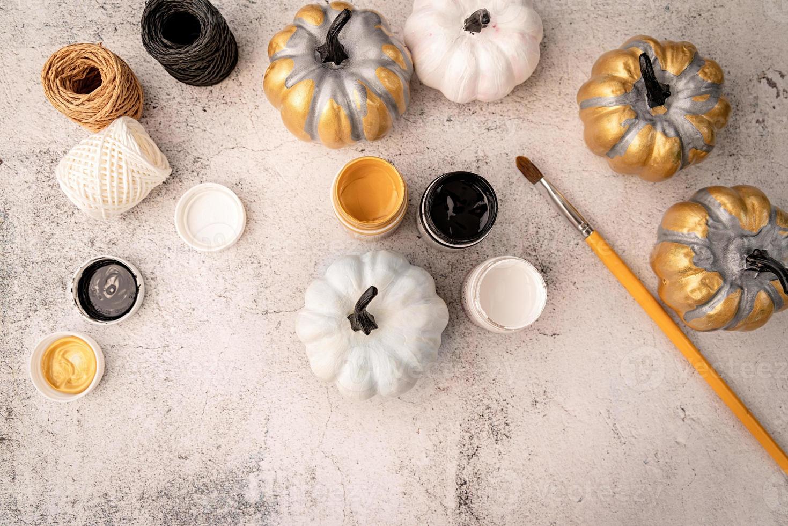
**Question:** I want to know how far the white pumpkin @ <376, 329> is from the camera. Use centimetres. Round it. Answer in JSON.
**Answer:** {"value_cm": 28}

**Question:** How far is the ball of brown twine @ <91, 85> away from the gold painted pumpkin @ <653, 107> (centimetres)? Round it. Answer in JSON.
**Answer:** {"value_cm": 29}

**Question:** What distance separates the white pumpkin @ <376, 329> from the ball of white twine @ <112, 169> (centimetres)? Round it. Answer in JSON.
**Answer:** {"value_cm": 15}

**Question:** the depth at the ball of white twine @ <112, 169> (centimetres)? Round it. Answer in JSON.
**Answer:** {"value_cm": 30}

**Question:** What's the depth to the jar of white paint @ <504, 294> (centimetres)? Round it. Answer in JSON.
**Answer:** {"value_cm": 31}

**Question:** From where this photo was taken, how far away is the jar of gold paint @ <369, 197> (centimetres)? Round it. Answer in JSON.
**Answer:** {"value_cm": 31}

